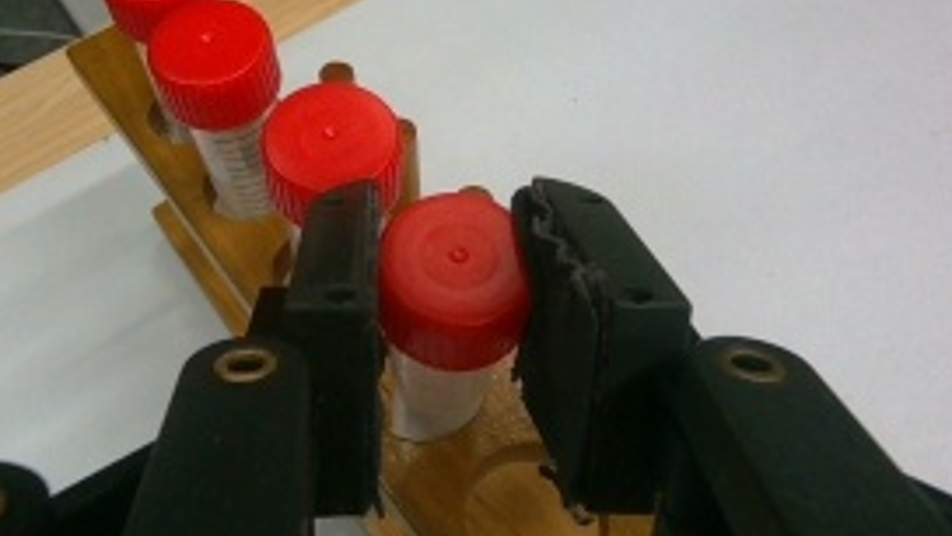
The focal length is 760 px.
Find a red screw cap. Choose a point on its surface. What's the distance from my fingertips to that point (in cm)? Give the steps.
Where the fingertips would meet: at (446, 272), depth ≈ 11.4 cm
Red screw cap: at (334, 134), depth ≈ 9.6 cm
Ahead = object depth - fingertip depth = 9.6 - 11.4 = -1.8 cm
Right of the fingertips ≈ -1.6 cm
Down from the fingertips ≈ -1.8 cm
Distance = sqrt(ahead^2 + right^2 + down^2) = sqrt((-1.8)^2 + (-1.6)^2 + (-1.8)^2) = 3.0 cm
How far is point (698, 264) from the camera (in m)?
0.244
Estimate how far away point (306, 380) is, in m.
0.068
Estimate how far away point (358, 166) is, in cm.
9.4
